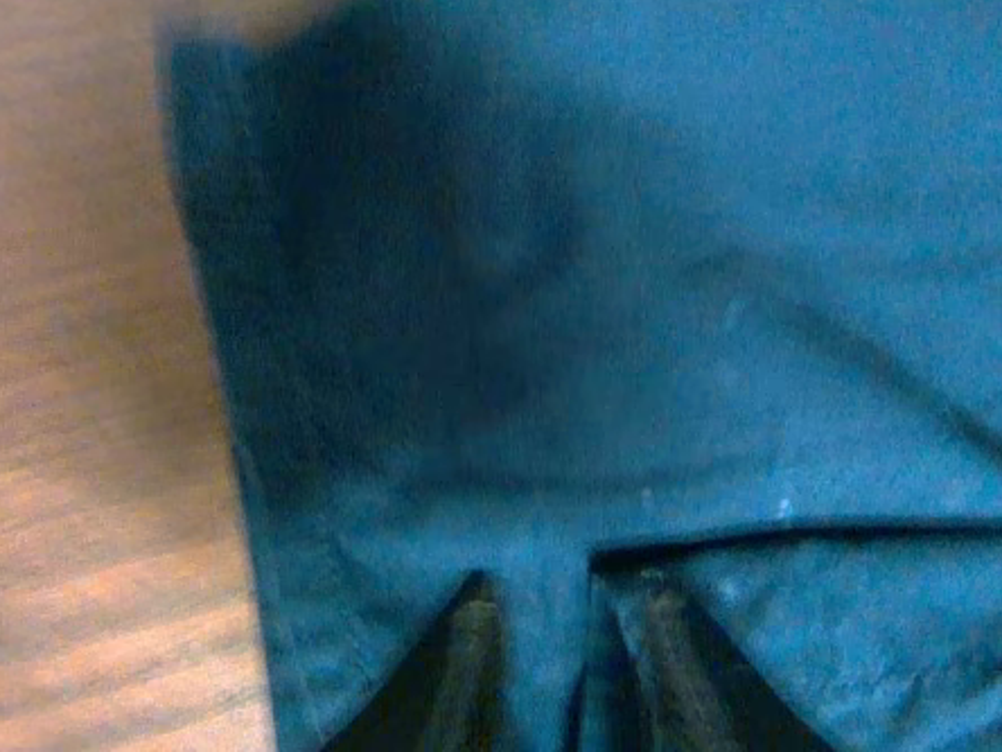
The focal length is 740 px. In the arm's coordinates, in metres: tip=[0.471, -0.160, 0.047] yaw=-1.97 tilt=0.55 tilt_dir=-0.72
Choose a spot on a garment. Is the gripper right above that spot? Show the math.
Garment: pixel (712, 256)
Going straight down, the gripper lands at: (520, 533)
Gap right in the image ≈ 0.040 m
Gap up in the image ≈ 0.057 m
Image right, in the arm's axes = (cos(yaw), sin(yaw)) = (cos(-1.97), sin(-1.97)) = (-0.389, -0.921)
Image up, in the arm's axes = (-sin(yaw), cos(yaw)) = (0.921, -0.389)
Move = gap right * image right + gap up * image up = 0.040 * (-0.389, -0.921) + 0.057 * (0.921, -0.389) = (0.037, -0.059) m
New position = tip + move = (0.471, -0.160) + (0.037, -0.059) = (0.508, -0.219) m
Length of the move = sqrt(0.037^2 + (-0.059)^2) = 0.070 m
Lined up (within 0.02 m)? 0.070 >= 0.02, so no
